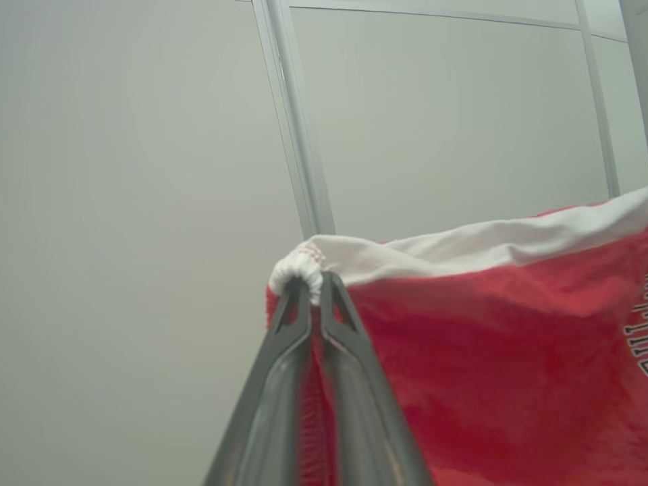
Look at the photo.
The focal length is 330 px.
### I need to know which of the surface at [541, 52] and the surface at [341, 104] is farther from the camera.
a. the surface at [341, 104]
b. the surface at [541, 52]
b.

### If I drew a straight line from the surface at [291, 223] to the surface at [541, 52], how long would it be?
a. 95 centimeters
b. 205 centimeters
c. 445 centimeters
a.

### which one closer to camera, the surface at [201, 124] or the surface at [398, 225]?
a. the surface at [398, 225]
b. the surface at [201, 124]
b.

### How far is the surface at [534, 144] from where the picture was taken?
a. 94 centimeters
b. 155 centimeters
a.

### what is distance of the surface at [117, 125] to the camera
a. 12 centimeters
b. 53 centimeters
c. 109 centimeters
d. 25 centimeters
b.

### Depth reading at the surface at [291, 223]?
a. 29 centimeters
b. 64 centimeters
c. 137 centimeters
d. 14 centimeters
b.

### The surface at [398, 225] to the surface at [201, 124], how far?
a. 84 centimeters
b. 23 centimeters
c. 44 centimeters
c.

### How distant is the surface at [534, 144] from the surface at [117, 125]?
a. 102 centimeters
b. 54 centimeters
a.

